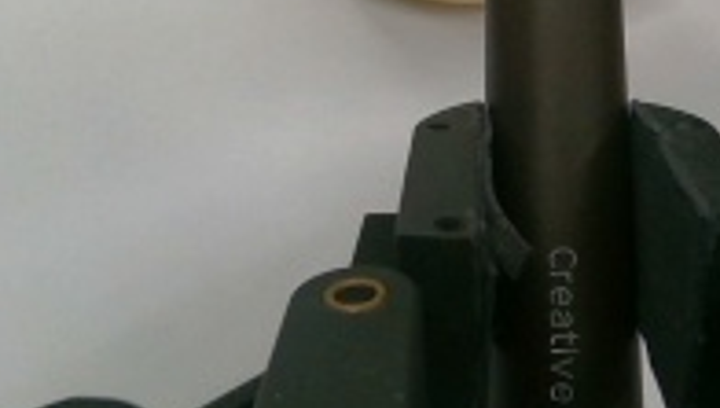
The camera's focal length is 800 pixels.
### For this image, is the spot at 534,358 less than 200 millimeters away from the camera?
Yes

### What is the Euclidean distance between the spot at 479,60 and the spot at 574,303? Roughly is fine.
176 millimeters

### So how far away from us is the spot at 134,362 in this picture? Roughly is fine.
188 millimeters

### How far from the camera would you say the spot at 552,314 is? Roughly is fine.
87 millimeters

